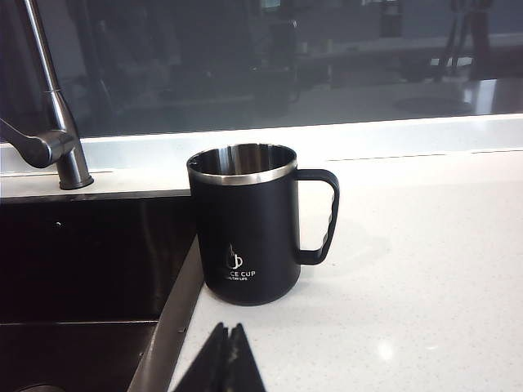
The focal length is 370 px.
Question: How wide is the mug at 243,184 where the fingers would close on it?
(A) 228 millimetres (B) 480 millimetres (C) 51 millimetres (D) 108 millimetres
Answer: D

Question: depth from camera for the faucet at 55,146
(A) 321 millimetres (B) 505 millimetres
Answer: B

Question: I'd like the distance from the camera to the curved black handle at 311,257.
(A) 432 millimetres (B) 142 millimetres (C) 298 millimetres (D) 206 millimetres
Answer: C

